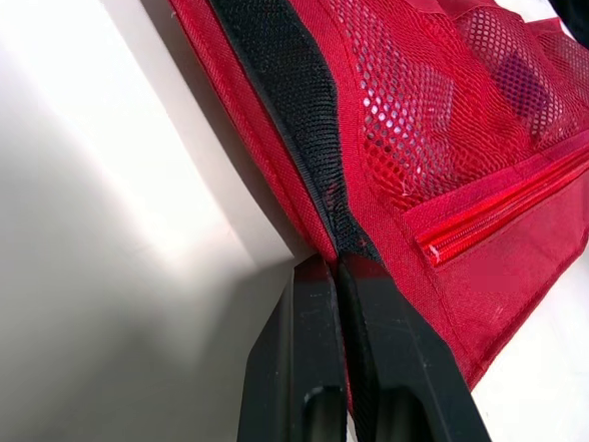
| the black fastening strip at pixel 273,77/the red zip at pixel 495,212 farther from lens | The red zip |
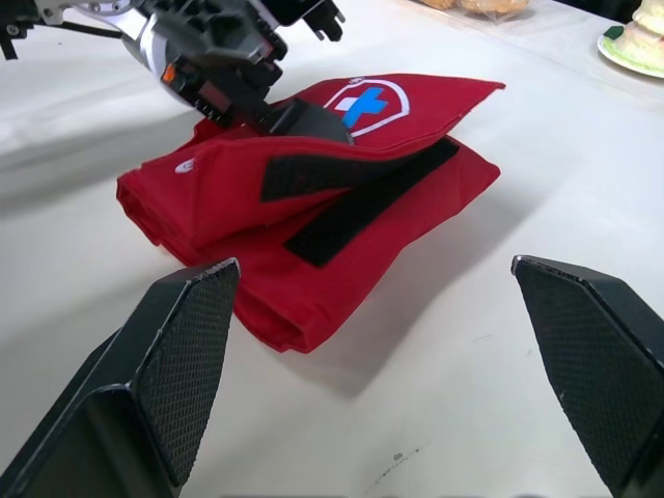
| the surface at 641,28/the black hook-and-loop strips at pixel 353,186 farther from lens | The surface at 641,28 |
